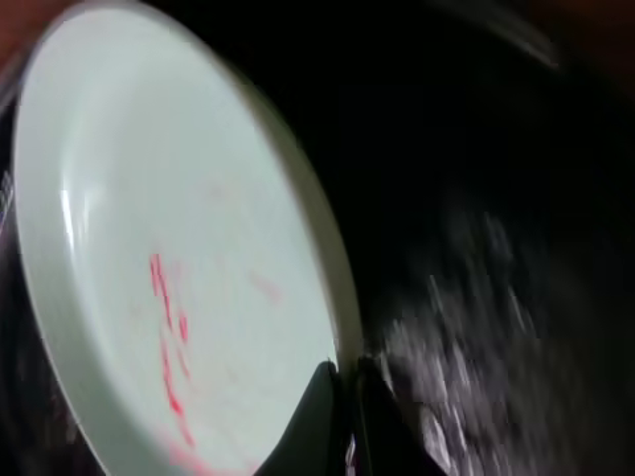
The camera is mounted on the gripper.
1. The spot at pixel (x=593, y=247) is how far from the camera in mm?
The depth of the spot at pixel (x=593, y=247) is 137 millimeters.
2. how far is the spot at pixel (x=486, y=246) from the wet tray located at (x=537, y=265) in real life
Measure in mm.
Measured point to point, the wet tray located at (x=537, y=265) and the spot at pixel (x=486, y=246) are 18 millimeters apart.
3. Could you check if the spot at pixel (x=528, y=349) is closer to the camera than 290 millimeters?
yes
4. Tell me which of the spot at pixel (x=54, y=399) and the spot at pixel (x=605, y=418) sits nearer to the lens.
Out of the spot at pixel (x=54, y=399) and the spot at pixel (x=605, y=418), closest to the camera is the spot at pixel (x=605, y=418).
